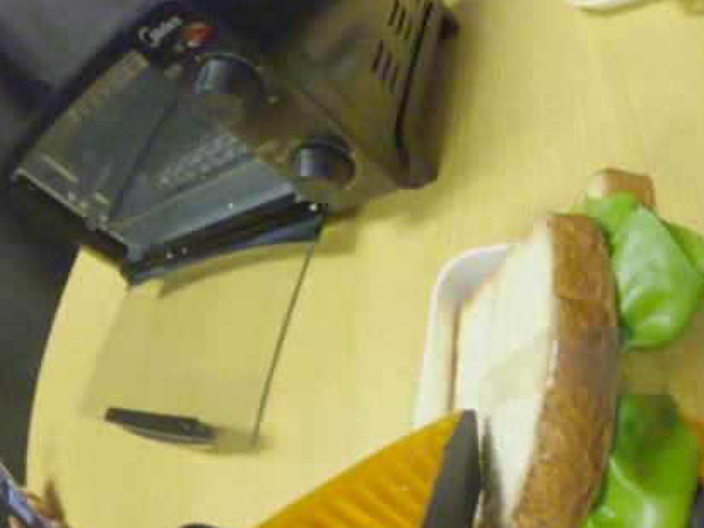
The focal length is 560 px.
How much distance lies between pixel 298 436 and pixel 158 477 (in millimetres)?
190

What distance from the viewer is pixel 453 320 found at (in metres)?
0.235

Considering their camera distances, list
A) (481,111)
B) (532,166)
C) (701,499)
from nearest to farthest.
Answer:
(701,499), (532,166), (481,111)

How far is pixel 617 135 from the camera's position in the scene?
0.272 meters

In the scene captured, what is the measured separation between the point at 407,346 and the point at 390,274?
0.055 metres

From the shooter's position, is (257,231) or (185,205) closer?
(257,231)

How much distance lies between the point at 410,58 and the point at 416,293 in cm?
18.6

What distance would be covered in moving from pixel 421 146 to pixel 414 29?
0.114m

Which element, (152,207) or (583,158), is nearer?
(583,158)

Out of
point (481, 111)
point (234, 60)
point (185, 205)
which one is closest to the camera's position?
point (234, 60)

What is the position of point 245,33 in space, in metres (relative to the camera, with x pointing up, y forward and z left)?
(0.120, 0.247, 0.060)

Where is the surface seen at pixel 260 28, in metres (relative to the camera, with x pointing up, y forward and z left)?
(0.127, 0.255, 0.054)

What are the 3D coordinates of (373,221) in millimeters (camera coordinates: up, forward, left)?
(32, 368, -14)

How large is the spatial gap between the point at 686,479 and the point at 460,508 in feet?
0.157

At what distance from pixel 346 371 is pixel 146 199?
0.318 meters

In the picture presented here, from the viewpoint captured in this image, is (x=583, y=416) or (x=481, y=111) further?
(x=481, y=111)

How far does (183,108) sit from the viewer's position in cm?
58.7

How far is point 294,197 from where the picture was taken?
14.90 inches

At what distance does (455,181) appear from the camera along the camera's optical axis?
33.7 cm

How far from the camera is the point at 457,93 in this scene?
378mm

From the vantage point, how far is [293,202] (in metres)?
0.379

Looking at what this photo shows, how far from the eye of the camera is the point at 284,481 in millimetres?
326

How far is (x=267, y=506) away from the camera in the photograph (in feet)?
1.073
